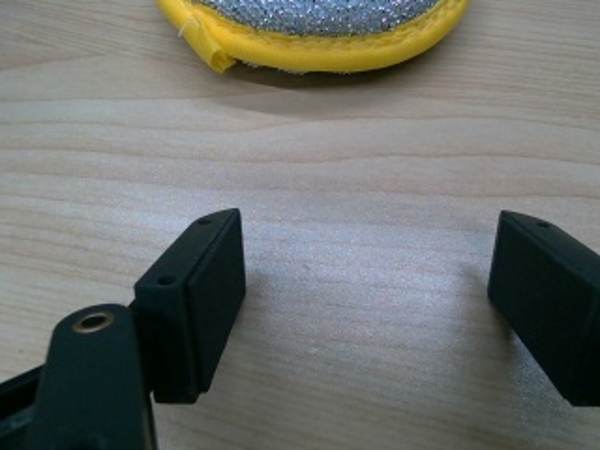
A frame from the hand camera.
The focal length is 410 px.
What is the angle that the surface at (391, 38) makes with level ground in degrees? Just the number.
39
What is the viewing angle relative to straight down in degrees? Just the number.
28
